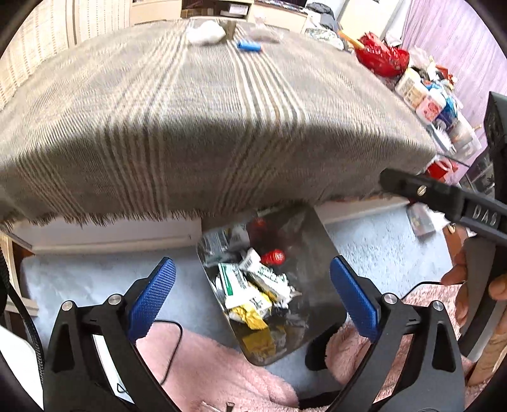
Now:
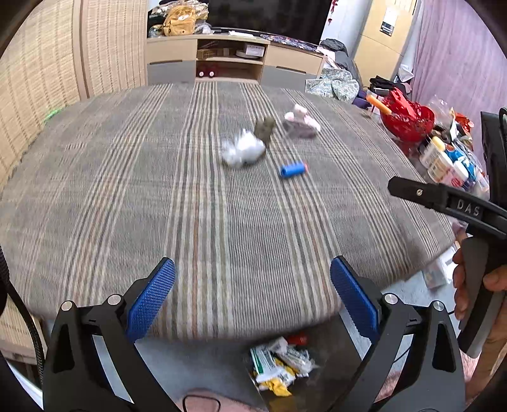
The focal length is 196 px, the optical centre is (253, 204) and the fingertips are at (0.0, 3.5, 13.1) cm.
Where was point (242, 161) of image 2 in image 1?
[204, 41]
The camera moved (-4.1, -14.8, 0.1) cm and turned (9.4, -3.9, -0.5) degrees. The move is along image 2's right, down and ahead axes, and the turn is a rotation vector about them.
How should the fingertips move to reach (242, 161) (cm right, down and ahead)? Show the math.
Match in image 1: (204, 41)
Lens distortion: too large to triangulate
Depth ≈ 24.4 cm
Right of the camera ≈ -1.5 cm
Down from the camera ≈ -5.5 cm
Offset = (right, down, depth) - fingertips = (-1.5, -5.5, 24.4) - (0.0, 3.5, 13.1) = (-1.5, -9.0, 11.3) cm
Is that point where the fingertips would close? no
